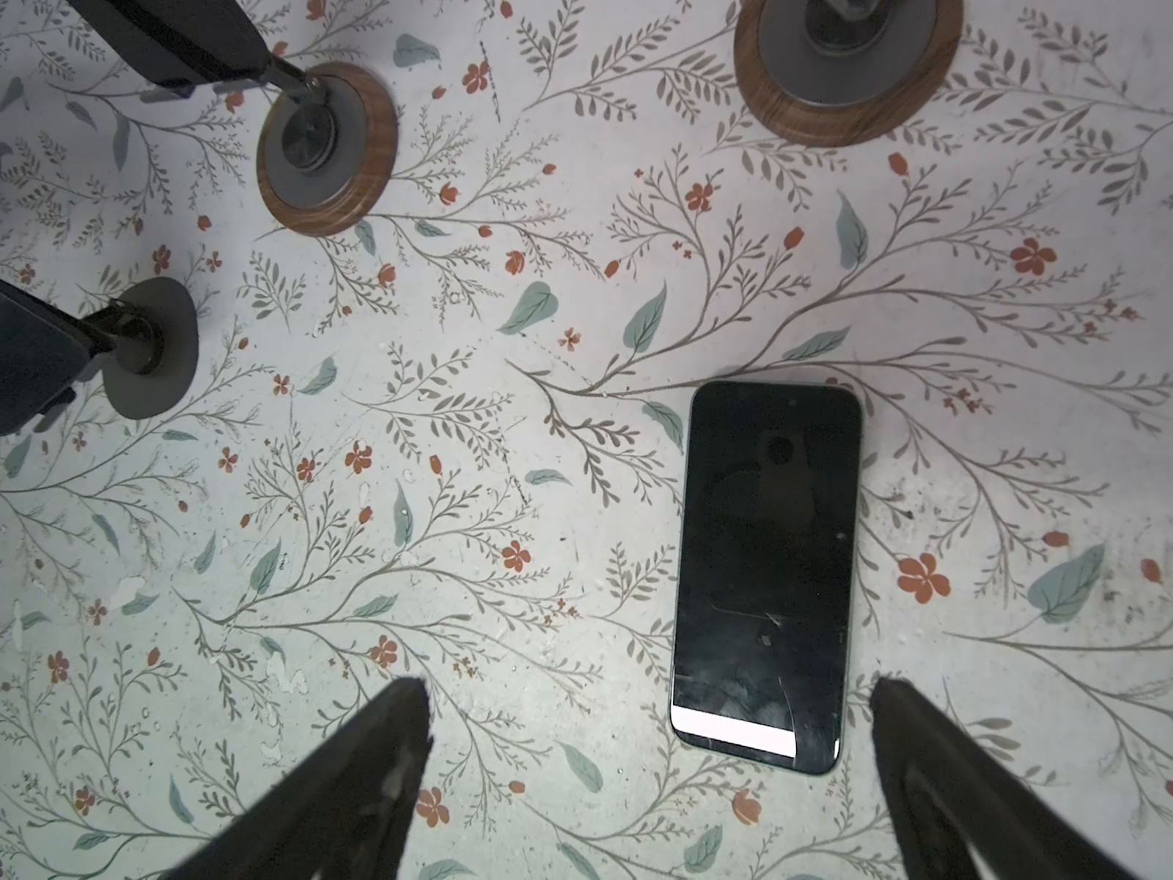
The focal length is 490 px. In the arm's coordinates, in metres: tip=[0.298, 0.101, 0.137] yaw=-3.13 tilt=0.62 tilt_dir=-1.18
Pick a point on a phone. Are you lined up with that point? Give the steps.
Phone: at (776, 438)
Spot straight below the gripper: (719, 585)
Error right in the picture ≈ 0.025 m
Error up in the picture ≈ 0.057 m
Picture right, in the arm's axes = (cos(yaw), sin(yaw)) = (cos(-3.13), sin(-3.13)) = (-1.000, -0.012)
Picture up, in the arm's axes = (-sin(yaw), cos(yaw)) = (0.012, -1.000)
Move = error right × picture right + error up × picture up = 0.025 × (-1.000, -0.012) + 0.057 × (0.012, -1.000) = (-0.024, -0.057) m
New position = tip + move = (0.298, 0.101) + (-0.024, -0.057) = (0.274, 0.044) m
Length of the move = √((-0.024)² + (-0.057)²) = 0.062 m
Lined up (within 0.02 m)? 0.062 ≥ 0.02, so no
